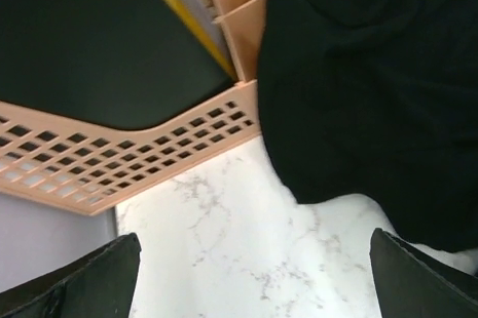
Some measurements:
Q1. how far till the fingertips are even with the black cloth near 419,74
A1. About 24.7cm along the axis.

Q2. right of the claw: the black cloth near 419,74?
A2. Yes

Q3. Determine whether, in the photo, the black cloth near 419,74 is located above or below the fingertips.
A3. In the photo, the black cloth near 419,74 is above the fingertips.

